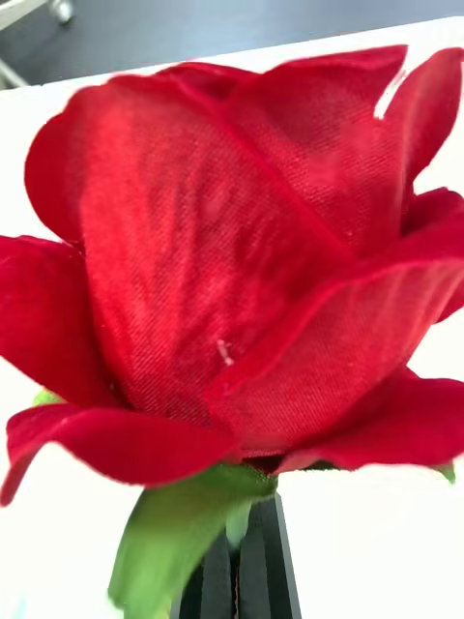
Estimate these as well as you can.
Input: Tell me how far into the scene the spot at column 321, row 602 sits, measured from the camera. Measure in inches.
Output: approximately 9.0 in
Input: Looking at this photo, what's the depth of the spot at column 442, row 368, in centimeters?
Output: approximately 23.4 cm
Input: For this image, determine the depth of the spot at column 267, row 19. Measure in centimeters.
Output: approximately 149.5 cm
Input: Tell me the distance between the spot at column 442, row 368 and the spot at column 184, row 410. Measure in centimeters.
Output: approximately 21.3 cm
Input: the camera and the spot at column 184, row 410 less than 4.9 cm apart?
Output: no
